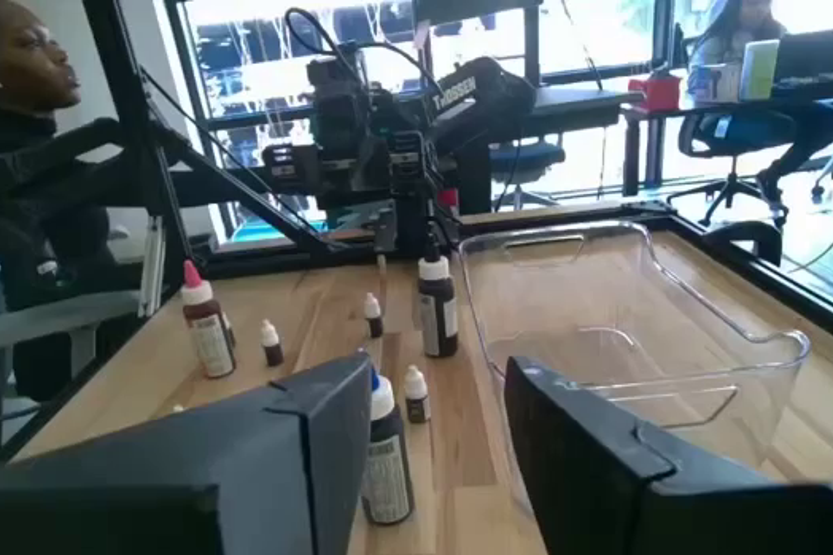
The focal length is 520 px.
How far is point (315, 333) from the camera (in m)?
0.585
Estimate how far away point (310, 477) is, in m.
0.063
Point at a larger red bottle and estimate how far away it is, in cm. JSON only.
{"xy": [204, 315], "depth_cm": 49.2}
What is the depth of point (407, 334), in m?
0.555
